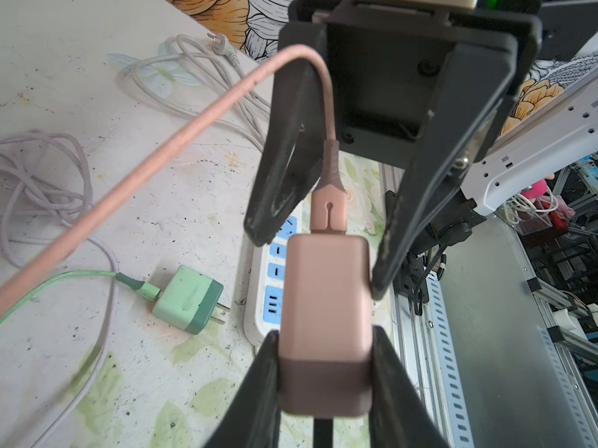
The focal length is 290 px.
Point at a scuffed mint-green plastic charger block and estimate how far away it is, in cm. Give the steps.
Pixel: (190, 296)
Endpoints: (165, 288), (212, 312)
Span in the image = sqrt((212 - 165)^2 + (312 - 288)^2) = 53 px
Actual span: about 4.4 cm
Distance from the camera = focal length * actual span / span in the image = 290 * 4.4 / 53 = 24.1 cm
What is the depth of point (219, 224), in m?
0.338
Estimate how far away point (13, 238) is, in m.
0.227
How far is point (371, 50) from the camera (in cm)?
11.6
